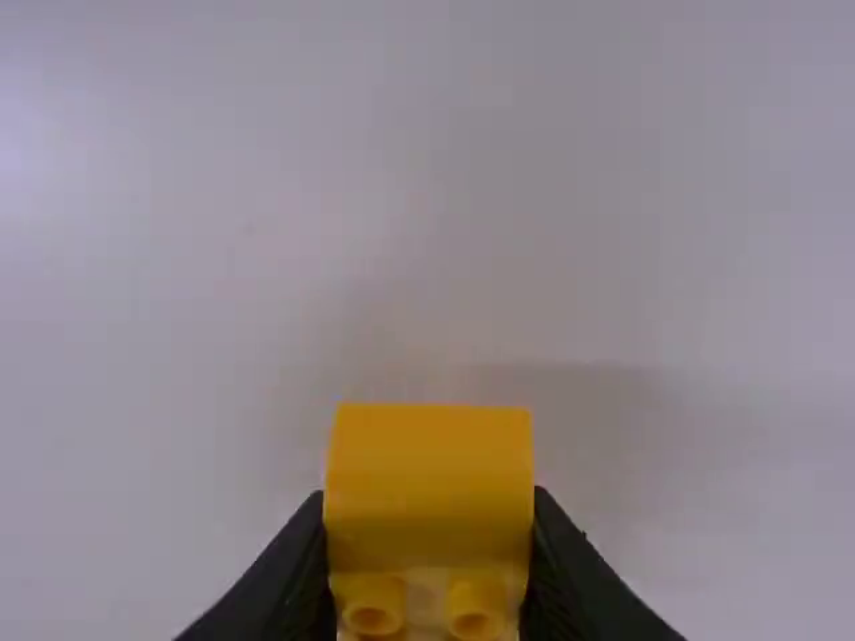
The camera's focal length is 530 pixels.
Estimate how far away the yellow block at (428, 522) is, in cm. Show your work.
Real size ≈ 3.1 cm
Endpoints: (325, 522), (531, 522)
Size in the image = 531 − 325 = 206 px
Depth = focal length × real size / size in the image = 530 × 3.1 / 206 = 8.0 cm
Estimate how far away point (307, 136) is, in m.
0.097
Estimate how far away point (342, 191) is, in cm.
10.0
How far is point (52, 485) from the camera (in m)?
0.123
